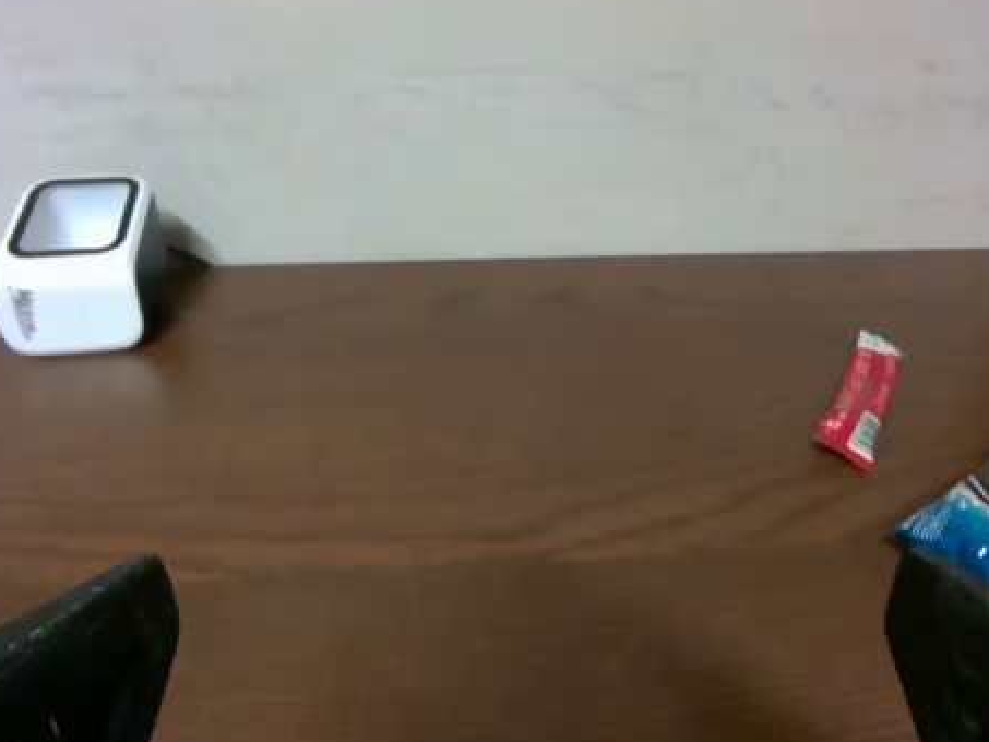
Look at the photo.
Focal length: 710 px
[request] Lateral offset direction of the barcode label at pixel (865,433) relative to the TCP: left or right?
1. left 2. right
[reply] 2.
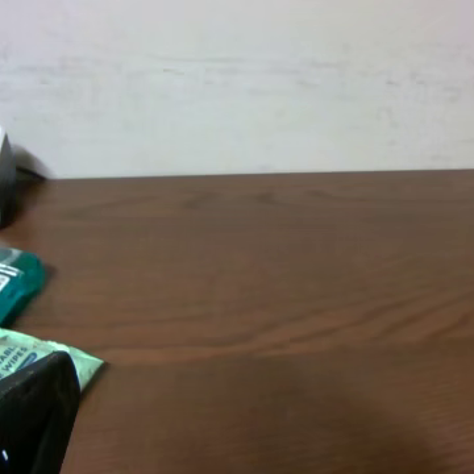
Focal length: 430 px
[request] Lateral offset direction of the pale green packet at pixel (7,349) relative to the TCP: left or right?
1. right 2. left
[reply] 2.
